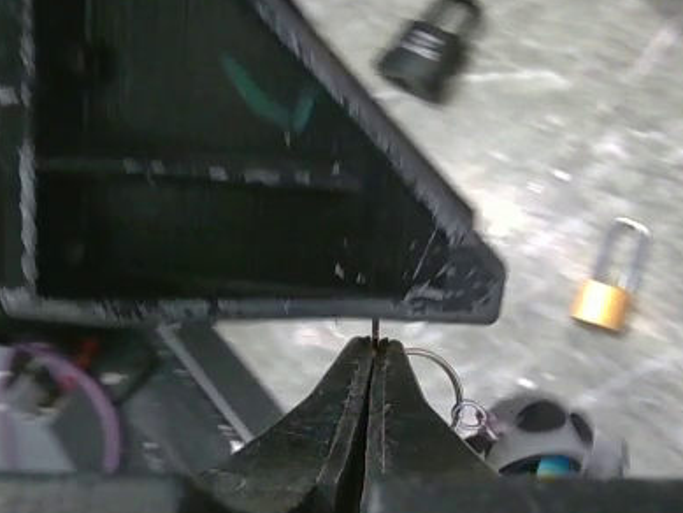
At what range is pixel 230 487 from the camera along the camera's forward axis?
0.073 meters

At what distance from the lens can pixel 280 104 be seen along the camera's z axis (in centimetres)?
11.3

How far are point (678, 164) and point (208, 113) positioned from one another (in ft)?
1.291

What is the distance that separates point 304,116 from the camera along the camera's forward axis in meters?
0.114

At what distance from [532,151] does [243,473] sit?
433 millimetres

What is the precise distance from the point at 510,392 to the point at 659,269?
0.395ft

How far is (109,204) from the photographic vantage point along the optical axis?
114 millimetres

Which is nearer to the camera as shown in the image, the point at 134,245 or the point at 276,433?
the point at 276,433

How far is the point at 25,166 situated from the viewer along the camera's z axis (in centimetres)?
10.2

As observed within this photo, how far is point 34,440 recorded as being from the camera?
61.0cm

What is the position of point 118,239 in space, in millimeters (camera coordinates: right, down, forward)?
(-36, -3, 116)

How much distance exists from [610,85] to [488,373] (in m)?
0.215

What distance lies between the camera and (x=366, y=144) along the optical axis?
116 mm

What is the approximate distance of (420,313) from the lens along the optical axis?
12.5 centimetres

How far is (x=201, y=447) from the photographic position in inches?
20.87

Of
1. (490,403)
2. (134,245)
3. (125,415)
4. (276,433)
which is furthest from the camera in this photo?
(125,415)

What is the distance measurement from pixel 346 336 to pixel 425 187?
1.281ft

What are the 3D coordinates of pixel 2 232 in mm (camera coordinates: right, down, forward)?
(-49, -3, 105)

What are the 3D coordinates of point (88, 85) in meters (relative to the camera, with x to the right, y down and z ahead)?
(-0.039, -0.026, 0.110)

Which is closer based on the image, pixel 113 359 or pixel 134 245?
pixel 134 245

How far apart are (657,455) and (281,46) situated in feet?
1.192

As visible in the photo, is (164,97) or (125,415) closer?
(164,97)

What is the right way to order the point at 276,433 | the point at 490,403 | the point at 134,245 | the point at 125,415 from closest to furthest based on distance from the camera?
the point at 276,433 < the point at 134,245 < the point at 490,403 < the point at 125,415
